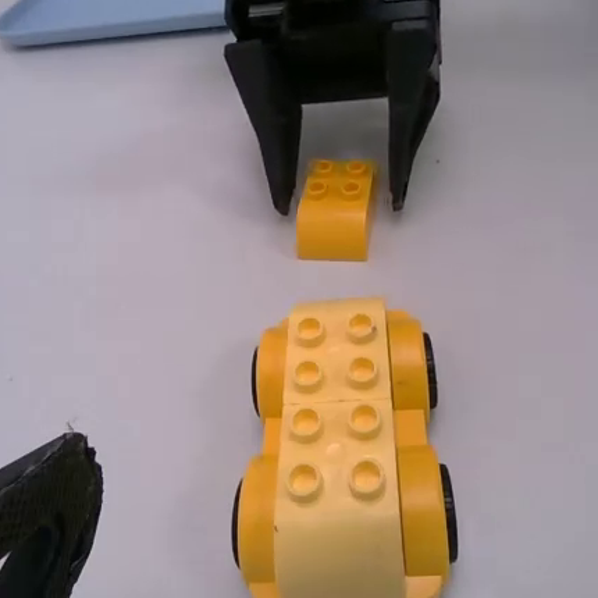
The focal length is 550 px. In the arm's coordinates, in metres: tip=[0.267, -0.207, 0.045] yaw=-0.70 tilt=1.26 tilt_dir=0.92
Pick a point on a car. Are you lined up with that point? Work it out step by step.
Car: pixel (337, 448)
Spot straight below the gripper: (385, 556)
Gap right in the image ≈ -0.011 m
Gap up in the image ≈ 0.027 m
Image right, in the arm's axes = (cos(yaw), sin(yaw)) = (cos(-0.70), sin(-0.70)) = (0.765, -0.644)
Image up, in the arm's axes = (-sin(yaw), cos(yaw)) = (0.644, 0.765)
Move = gap right × image right + gap up × image up = -0.011 × (0.765, -0.644) + 0.027 × (0.644, 0.765) = (0.009, 0.028) m
New position = tip + move = (0.267, -0.207) + (0.009, 0.028) = (0.276, -0.179) m
Distance to move = √(0.009² + 0.028²) = 0.029 m
Lined up (within 0.02 m)? 0.029 ≥ 0.02, so no
